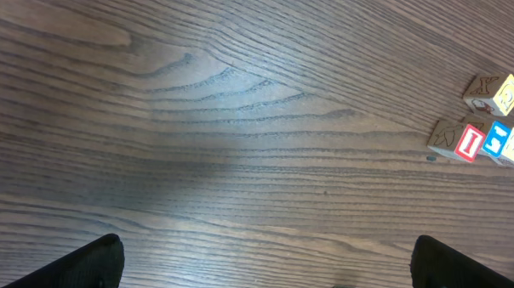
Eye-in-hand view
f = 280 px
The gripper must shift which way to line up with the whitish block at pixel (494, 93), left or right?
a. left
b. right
b.
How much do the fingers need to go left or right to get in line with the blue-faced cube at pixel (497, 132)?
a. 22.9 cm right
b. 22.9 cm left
a.
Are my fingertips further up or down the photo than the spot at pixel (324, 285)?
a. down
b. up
b.
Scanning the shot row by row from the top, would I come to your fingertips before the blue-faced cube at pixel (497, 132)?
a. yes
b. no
b.
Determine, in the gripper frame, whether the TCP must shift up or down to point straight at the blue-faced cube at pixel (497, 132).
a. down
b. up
a.
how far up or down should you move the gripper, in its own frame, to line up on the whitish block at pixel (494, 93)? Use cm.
1.0 cm up
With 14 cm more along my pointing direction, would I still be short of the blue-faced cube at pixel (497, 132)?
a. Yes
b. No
a.
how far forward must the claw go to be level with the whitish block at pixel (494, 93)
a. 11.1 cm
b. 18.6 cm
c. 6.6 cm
b.
